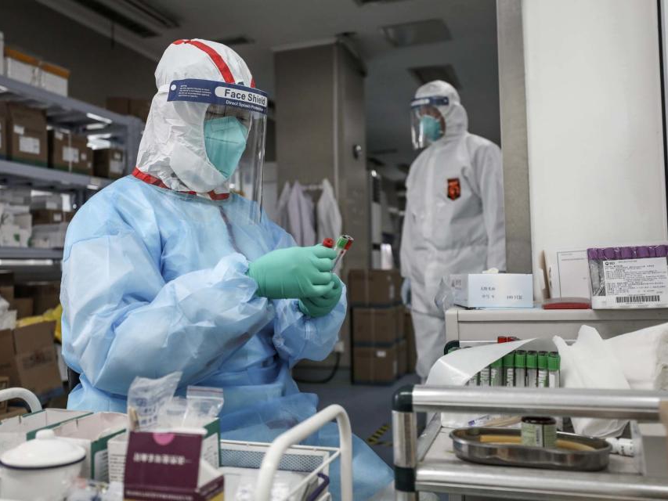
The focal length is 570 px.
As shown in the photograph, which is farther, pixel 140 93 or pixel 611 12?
pixel 140 93

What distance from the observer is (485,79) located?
6576 mm

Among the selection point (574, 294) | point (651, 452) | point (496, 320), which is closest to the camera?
point (651, 452)

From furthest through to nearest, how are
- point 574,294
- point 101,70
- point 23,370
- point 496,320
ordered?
point 101,70, point 23,370, point 574,294, point 496,320

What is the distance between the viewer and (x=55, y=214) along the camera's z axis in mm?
3398

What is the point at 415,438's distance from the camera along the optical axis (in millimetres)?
769

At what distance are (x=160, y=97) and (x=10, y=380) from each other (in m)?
2.07

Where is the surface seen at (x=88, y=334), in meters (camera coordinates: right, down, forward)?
(-0.47, 0.16, 1.11)

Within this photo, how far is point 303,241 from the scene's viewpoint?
15.6 feet

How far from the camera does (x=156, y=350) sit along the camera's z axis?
109cm

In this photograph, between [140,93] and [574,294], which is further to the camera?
[140,93]

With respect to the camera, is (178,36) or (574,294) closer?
(574,294)

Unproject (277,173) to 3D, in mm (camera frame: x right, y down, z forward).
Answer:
(-517, -708, 5256)

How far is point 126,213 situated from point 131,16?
3725 mm

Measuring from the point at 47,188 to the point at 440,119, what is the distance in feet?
8.34

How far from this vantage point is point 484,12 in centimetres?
473

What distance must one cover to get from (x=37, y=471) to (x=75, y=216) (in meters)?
0.74

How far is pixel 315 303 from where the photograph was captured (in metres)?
1.41

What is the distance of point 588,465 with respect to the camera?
0.78m

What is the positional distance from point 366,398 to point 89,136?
2.75 metres

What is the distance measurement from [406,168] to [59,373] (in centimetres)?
964

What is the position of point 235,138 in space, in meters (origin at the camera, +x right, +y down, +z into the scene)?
(-0.25, -0.29, 1.48)

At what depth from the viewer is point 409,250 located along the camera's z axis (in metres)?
3.39
